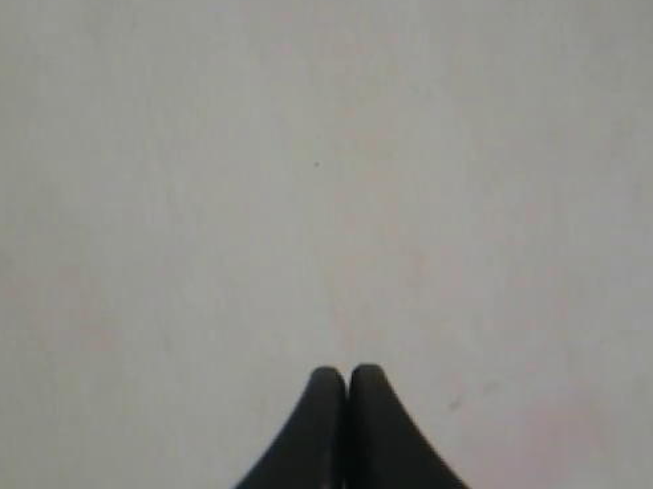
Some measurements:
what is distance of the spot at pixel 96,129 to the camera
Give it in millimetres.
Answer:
244
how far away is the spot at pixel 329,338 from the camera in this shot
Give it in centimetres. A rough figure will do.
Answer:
26
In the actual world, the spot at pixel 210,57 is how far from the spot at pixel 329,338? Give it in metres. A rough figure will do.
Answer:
0.12
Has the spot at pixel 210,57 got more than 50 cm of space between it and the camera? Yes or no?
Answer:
no
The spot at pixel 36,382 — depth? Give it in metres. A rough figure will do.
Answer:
0.24
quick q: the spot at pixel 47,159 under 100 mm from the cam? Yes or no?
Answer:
no
